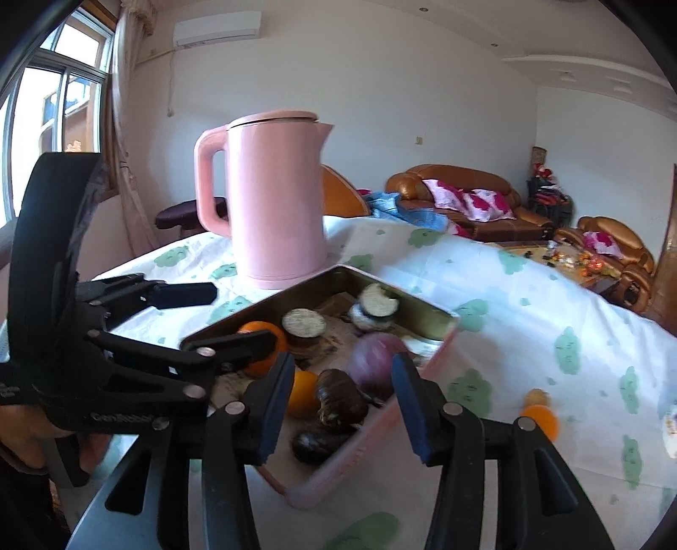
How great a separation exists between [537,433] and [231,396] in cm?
20.6

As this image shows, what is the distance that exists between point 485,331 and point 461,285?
0.074 m

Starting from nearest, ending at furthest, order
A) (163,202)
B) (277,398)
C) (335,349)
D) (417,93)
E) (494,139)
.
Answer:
(277,398)
(335,349)
(163,202)
(417,93)
(494,139)

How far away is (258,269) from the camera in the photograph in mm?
332

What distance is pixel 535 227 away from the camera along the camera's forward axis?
2.383 meters

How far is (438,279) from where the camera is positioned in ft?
1.073

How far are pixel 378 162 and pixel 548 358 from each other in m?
2.628

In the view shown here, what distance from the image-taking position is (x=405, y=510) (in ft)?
0.375

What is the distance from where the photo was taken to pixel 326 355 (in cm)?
23.7

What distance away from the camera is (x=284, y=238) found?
1.040 feet

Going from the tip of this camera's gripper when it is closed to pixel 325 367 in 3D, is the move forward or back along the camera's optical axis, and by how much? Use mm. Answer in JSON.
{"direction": "forward", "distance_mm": 94}

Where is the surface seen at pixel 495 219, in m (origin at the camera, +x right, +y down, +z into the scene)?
(1.598, -0.745, 2.287)

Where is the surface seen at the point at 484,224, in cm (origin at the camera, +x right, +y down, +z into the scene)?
(134.4, -62.9, 211.7)

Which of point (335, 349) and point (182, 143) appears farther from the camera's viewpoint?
point (182, 143)

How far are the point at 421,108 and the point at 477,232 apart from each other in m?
1.553

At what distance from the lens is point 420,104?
2222mm

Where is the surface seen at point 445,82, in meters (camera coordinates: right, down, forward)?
(1.232, -2.473, 2.134)

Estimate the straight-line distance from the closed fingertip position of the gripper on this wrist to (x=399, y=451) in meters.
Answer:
0.089

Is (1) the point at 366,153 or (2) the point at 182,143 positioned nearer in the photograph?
(2) the point at 182,143

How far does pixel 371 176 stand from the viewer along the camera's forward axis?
8.137 feet

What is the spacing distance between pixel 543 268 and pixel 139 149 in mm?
2777

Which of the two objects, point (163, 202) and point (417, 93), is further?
point (417, 93)

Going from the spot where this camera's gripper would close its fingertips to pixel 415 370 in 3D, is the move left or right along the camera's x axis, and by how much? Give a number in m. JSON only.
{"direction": "right", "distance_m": 0.028}

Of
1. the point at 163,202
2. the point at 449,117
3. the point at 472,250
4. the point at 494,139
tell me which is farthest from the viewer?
the point at 494,139

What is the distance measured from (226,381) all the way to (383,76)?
116.08 inches

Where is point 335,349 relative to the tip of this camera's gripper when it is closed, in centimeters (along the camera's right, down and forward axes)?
(-0.7, 1.8, 11.3)

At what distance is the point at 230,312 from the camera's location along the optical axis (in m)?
0.291
